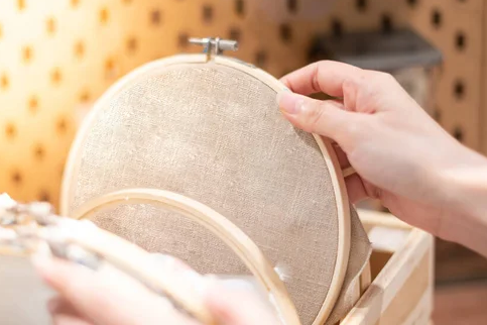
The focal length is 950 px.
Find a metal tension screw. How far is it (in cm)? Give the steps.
Pixel: (215, 45)
Endpoints: (190, 42), (237, 47)
Apparent size = sqrt((237 - 190)**2 + (47 - 42)**2) = 47 px
True size ~ 3.6 cm
Distance from the camera = focal length * true size / apparent size = 950 * 3.6 / 47 = 72.8 cm
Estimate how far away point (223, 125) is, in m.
0.712
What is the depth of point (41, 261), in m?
0.599
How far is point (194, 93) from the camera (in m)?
0.719
